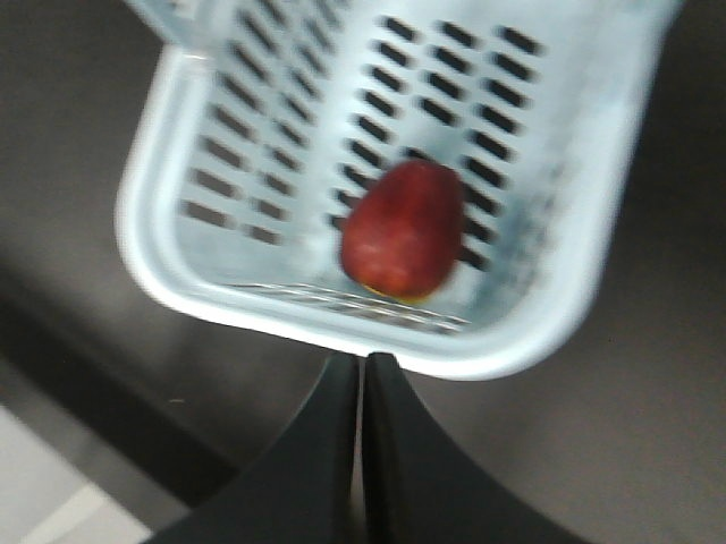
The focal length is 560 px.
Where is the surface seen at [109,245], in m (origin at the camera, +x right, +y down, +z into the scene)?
(-0.195, -0.007, 0.431)

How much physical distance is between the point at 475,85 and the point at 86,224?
1.018 feet

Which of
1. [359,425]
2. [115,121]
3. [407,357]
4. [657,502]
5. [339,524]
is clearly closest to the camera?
[339,524]

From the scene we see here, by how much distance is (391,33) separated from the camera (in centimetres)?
39.8

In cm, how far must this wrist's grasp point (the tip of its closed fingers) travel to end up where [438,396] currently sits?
25.5

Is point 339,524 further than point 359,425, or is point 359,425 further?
point 359,425

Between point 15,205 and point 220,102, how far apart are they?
26.8cm

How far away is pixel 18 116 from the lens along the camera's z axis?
468 millimetres

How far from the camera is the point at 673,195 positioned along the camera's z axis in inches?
13.75

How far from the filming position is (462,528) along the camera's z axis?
0.060 m

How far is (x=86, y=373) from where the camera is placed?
0.394 metres

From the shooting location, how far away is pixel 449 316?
0.350m

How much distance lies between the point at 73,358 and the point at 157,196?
206mm

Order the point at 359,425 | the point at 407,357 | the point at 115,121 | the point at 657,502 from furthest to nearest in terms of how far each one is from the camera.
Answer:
the point at 115,121
the point at 657,502
the point at 407,357
the point at 359,425

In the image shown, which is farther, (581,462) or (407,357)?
(581,462)

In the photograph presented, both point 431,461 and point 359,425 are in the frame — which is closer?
point 431,461

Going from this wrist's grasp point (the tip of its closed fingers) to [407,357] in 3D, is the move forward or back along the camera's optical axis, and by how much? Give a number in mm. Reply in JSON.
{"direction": "forward", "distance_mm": 101}

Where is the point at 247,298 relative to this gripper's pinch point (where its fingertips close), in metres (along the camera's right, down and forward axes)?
(-0.050, -0.011, 0.120)

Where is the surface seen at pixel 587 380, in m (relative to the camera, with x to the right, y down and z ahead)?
(0.136, 0.077, 0.345)

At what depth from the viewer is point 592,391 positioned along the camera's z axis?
344 millimetres

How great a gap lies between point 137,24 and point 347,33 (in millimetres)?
184

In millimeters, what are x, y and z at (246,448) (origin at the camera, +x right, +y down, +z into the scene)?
(-80, 133, 384)

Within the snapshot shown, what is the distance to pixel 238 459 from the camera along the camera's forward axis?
0.381 m

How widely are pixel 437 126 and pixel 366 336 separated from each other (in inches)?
7.91

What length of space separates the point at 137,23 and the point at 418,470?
478 millimetres

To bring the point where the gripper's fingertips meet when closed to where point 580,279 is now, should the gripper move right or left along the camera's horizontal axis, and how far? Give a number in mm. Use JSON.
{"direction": "right", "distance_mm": 82}

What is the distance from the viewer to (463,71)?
0.386m
